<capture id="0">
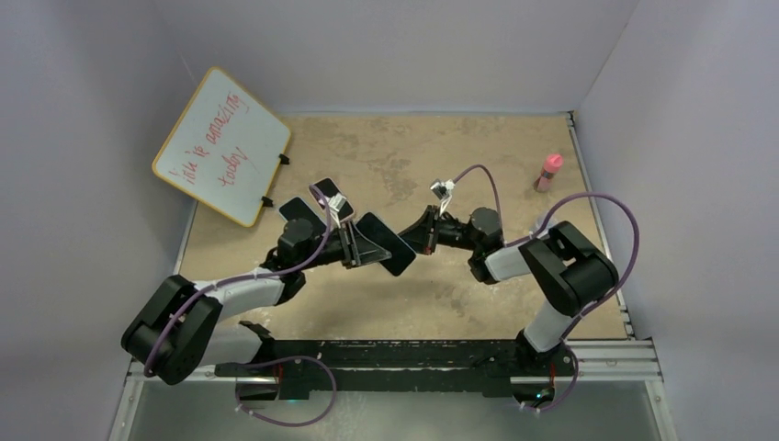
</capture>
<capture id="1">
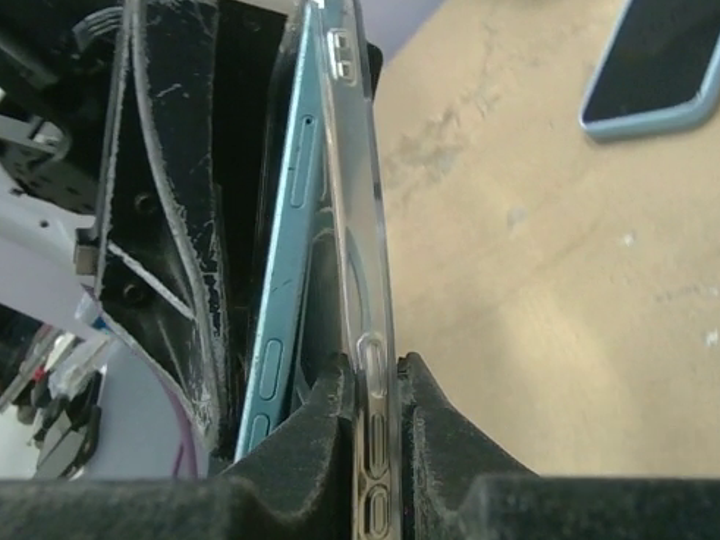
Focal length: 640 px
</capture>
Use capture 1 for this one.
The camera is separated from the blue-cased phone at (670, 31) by 33.0 centimeters.
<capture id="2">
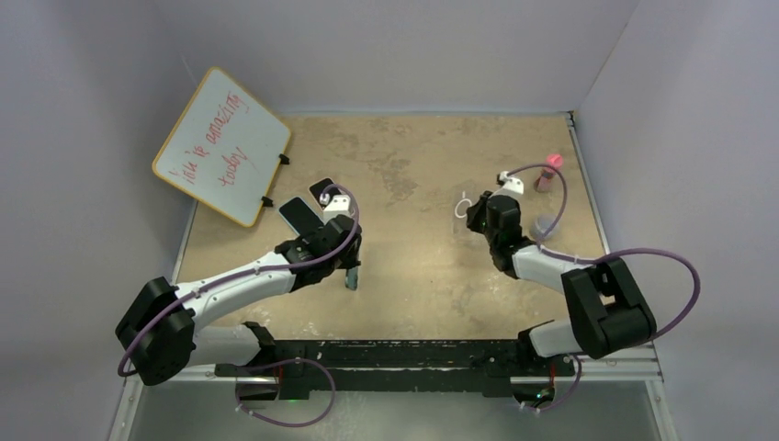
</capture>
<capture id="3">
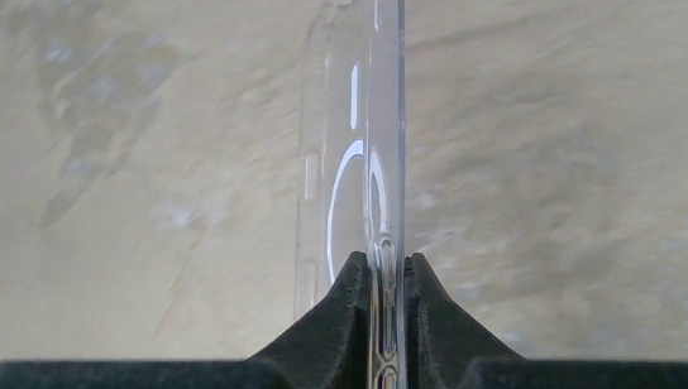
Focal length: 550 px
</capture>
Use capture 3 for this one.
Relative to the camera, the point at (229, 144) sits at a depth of 25.5 centimeters.
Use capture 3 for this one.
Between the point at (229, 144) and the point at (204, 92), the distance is 3.1 centimeters.
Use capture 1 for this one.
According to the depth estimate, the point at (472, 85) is 49.6 centimeters from the camera.
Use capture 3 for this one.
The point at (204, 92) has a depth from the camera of 26.7 centimeters.
